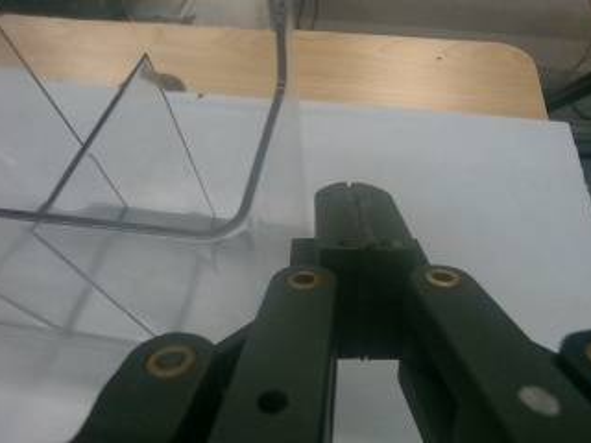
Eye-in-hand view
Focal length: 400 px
Tell me how far into the scene pixel (x=492, y=207) sits, measured from the camera. Use m. Format: JSON -> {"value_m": 0.174}
Pixel (x=516, y=242) or pixel (x=229, y=141): which one is nearer the camera? Format: JSON -> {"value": "pixel (x=516, y=242)"}
Is pixel (x=401, y=207) in excess of 0.4 m from the lens? Format: JSON -> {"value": false}
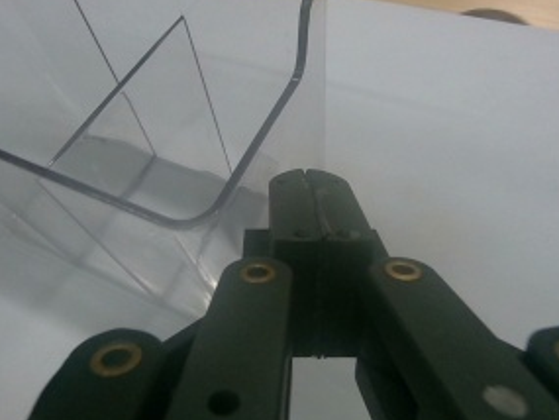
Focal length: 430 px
Tell me how far into the scene pixel (x=338, y=75) sits, measured from the camera. Use m. Format: JSON -> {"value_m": 0.217}
Pixel (x=428, y=205) or pixel (x=208, y=73): which one is nearer the camera? Format: JSON -> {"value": "pixel (x=428, y=205)"}
Is pixel (x=124, y=293) in excess of 0.2 m from the lens? Format: JSON -> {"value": false}
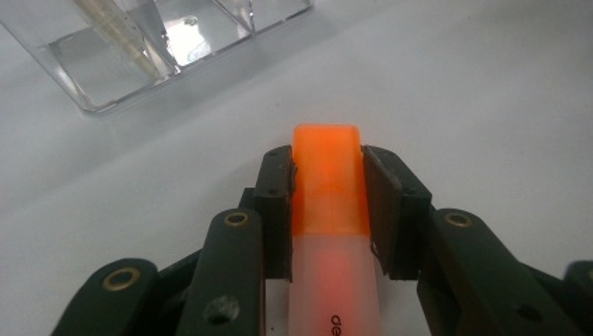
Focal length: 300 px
Tell me how far into the scene pixel (x=169, y=305) sits, measured from the camera. Use m. Format: JSON -> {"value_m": 0.061}
Pixel (x=31, y=270) or pixel (x=392, y=53): which one is nearer the camera? Format: JSON -> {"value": "pixel (x=31, y=270)"}
Is pixel (x=437, y=77) in excess of 0.22 m from the lens? Format: JSON -> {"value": false}
